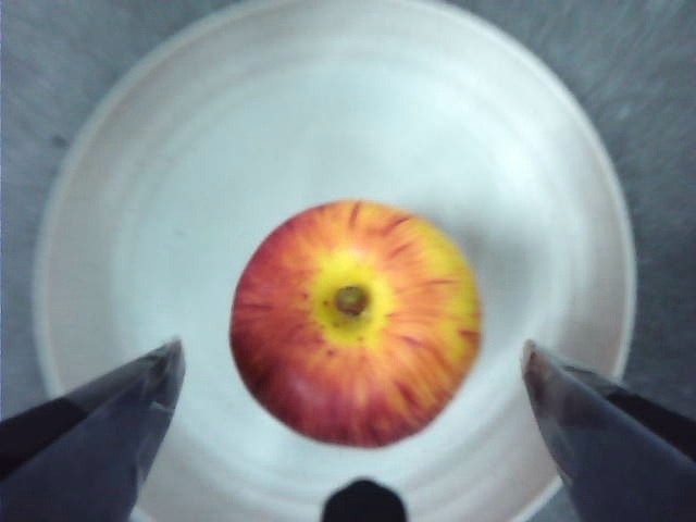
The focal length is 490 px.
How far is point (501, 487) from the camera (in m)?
0.173
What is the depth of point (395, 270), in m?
0.121
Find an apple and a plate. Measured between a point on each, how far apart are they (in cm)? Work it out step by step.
Apple: pixel (353, 320), depth ≈ 12.0 cm
Plate: pixel (327, 109), depth ≈ 20.3 cm
Gap in the image plane ≈ 7.8 cm
Depth gap = 20.3 - 12.0 = 8.3 cm
Straight-line distance = √(gap in the image plane² + depth gap²) = √(7.8² + 8.3²) = 11.4 cm
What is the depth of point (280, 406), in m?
0.122
